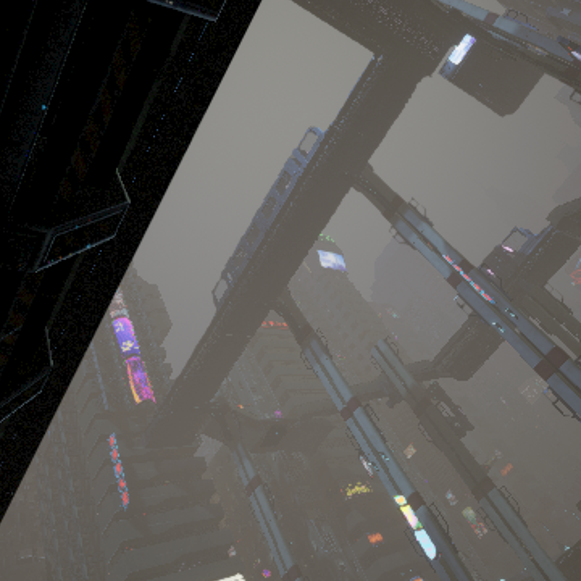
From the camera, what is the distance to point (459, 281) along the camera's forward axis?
127 feet

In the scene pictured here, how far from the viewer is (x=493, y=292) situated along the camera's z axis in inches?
1446

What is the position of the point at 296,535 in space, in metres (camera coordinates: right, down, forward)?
(0.73, 28.75, 64.39)

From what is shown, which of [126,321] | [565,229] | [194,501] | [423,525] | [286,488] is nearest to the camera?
[423,525]

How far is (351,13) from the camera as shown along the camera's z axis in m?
35.2

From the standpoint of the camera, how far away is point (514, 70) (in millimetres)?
45776

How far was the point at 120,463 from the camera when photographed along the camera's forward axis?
55.8 metres

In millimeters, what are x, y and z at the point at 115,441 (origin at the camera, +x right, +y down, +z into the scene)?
(-18725, 15875, 57372)

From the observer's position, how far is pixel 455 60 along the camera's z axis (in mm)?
42099

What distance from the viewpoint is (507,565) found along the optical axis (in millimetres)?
79472

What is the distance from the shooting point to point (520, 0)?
58.4 metres

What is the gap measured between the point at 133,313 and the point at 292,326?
32099 mm

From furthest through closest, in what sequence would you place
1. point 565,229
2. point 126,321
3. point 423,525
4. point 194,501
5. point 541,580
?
point 126,321
point 194,501
point 565,229
point 541,580
point 423,525

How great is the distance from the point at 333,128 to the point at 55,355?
132ft

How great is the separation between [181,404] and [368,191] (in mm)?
31152

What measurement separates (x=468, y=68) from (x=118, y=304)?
56829 millimetres

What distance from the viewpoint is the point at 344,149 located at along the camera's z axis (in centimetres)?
4355

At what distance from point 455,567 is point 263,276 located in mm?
27793

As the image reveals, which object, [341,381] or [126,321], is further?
[126,321]

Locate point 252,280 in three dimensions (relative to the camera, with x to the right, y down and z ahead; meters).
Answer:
(-3.60, -1.20, 49.63)

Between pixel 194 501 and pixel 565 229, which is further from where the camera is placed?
pixel 194 501

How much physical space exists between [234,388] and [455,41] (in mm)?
56901
